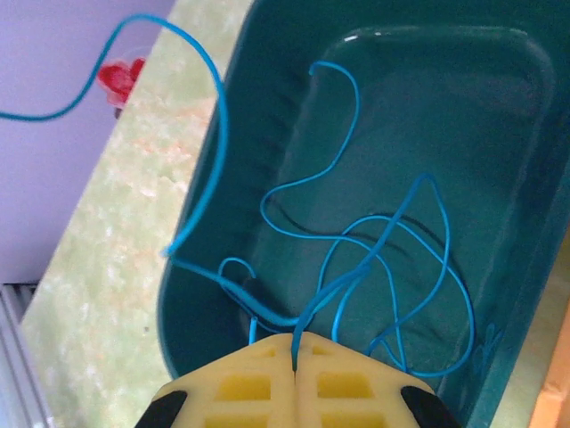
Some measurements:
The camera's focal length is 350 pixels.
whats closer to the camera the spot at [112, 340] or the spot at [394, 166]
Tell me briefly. The spot at [394, 166], I think.
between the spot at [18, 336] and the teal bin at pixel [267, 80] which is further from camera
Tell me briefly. The spot at [18, 336] is more distant.
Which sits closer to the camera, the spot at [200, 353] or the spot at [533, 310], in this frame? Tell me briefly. The spot at [533, 310].
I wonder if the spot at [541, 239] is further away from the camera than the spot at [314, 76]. no
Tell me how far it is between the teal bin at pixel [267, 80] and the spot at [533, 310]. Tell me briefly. 17.2 cm or so.
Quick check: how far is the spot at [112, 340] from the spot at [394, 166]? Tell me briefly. Estimated: 29.6 cm.
